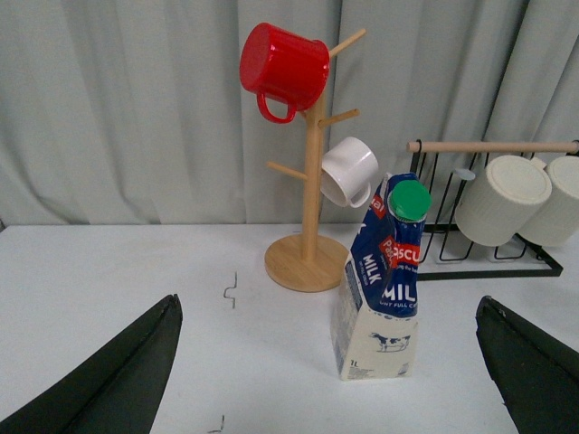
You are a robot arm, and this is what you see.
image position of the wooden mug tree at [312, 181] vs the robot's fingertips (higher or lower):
higher
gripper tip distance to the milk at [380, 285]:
21 centimetres
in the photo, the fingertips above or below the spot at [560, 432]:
above
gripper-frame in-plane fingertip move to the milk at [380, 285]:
right: 7 centimetres, then down: 13 centimetres
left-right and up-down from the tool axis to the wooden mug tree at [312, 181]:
right: 2 centimetres, then down: 11 centimetres
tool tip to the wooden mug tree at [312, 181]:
35 centimetres
